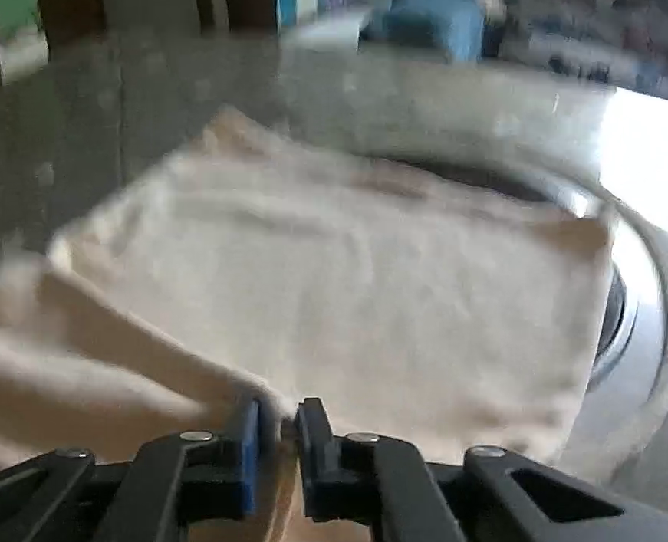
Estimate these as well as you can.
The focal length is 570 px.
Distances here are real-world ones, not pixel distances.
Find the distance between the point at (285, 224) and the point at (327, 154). 95mm
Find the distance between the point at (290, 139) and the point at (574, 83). 322mm
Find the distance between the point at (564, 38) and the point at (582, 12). 114mm
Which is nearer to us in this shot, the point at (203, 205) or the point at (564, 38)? The point at (203, 205)
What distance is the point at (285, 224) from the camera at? 321mm
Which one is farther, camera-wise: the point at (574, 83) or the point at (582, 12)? The point at (582, 12)
